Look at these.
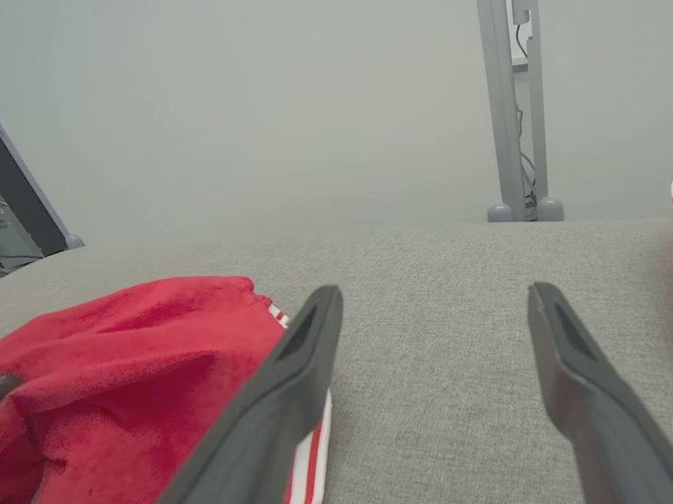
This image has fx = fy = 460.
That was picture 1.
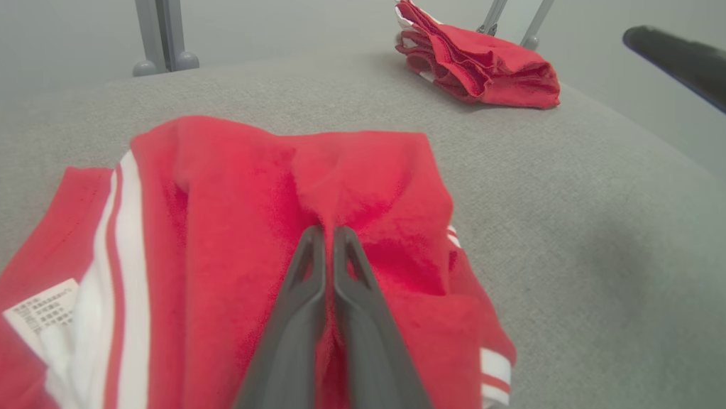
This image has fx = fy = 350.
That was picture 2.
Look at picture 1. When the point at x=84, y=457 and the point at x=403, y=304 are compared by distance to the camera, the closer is the point at x=84, y=457.
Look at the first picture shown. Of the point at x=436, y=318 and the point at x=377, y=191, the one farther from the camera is the point at x=377, y=191.
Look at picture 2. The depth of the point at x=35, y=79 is 44.9 cm.
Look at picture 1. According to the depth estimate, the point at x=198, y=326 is 24.5 cm from the camera.
